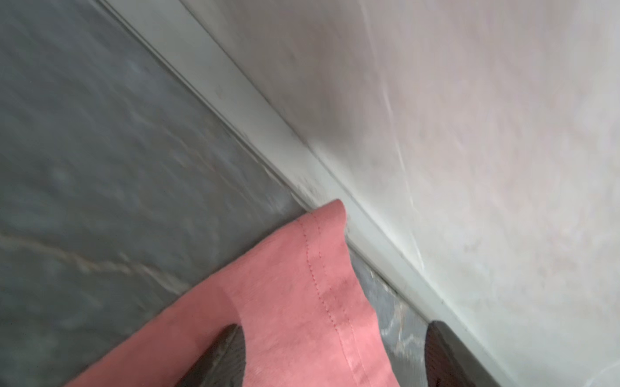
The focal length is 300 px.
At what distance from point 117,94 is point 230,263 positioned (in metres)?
0.055

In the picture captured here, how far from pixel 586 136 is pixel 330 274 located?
3.80 inches

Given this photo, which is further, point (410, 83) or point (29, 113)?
point (410, 83)

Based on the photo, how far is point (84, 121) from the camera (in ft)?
0.248

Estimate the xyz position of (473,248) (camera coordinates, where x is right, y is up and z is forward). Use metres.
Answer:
(0.089, -0.027, 0.155)

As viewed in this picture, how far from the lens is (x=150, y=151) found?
8.5 cm

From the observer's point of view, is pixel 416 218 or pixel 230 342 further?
pixel 416 218

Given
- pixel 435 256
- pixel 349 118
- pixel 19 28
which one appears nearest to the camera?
pixel 19 28

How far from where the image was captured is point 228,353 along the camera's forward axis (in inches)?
3.33

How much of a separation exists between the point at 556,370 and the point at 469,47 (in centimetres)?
33.4

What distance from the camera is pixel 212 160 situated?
0.096m

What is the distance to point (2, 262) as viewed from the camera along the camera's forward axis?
0.222ft

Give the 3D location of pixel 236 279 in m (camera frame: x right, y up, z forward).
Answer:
(-0.023, -0.026, 0.101)

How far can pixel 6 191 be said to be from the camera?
0.068 m

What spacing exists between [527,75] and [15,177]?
0.122m

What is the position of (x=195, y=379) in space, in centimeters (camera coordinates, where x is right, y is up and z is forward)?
(-2.6, -4.1, 7.4)

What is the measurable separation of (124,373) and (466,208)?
13.3 centimetres

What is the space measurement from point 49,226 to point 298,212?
0.237 feet

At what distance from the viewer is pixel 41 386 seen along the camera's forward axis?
0.237 feet

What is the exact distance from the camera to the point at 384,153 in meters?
0.124

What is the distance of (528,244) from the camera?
0.130 metres

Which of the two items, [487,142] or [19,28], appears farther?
[487,142]

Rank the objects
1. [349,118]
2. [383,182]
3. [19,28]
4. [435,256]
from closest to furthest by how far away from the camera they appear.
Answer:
1. [19,28]
2. [349,118]
3. [383,182]
4. [435,256]
